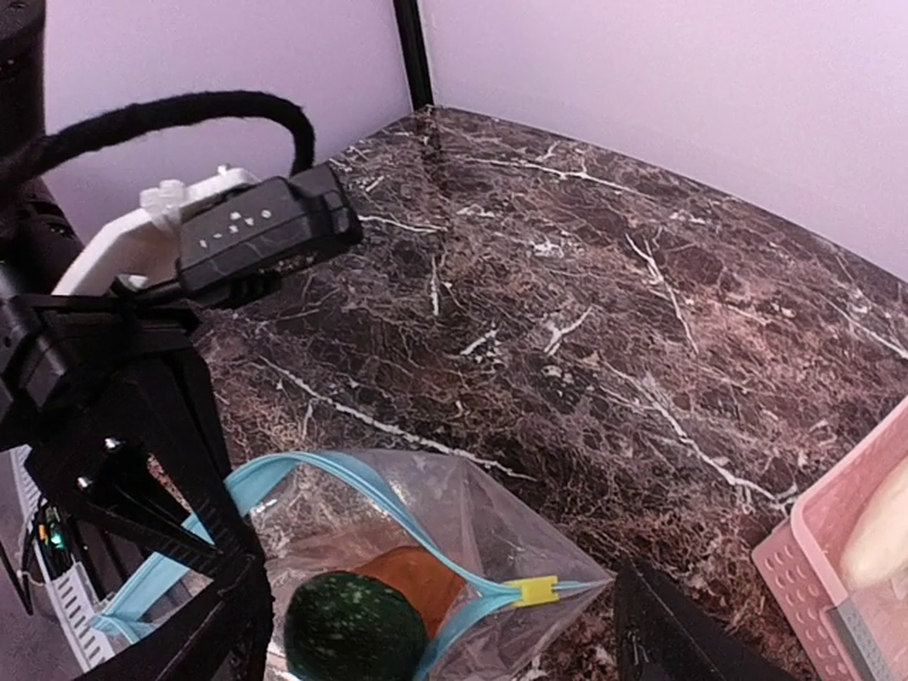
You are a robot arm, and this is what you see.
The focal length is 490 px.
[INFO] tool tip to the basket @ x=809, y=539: 9 inches.
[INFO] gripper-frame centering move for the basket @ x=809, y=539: Right by 8 inches / down by 4 inches.
